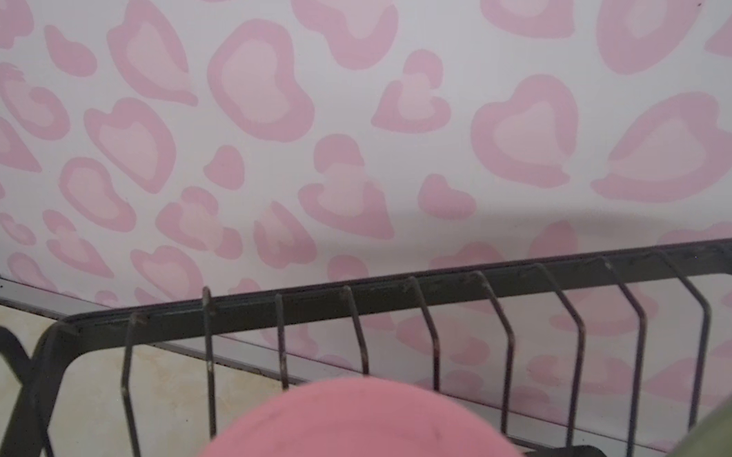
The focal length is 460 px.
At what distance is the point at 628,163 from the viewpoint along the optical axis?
0.266 m

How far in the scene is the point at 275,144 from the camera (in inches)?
12.14

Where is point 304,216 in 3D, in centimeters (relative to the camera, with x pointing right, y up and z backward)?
(-4.7, 0.8, -34.0)

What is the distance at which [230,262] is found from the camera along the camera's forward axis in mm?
391

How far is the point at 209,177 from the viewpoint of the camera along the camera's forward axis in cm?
33.8

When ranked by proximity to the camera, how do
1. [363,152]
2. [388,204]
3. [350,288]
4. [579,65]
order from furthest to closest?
[388,204], [363,152], [579,65], [350,288]

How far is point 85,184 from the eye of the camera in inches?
14.63

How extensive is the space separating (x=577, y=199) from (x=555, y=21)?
10.1 centimetres

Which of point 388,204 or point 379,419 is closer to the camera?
point 379,419

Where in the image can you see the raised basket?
(475, 287)

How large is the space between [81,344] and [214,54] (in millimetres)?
188

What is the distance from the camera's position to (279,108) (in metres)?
0.292

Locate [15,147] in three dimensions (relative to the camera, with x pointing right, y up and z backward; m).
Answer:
(-0.292, 0.063, -0.364)

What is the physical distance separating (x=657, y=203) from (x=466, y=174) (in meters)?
0.107

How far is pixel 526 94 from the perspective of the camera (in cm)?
25.6

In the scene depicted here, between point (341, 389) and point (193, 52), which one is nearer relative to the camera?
point (341, 389)

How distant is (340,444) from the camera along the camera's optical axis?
0.067 meters

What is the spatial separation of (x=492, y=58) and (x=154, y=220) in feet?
0.949
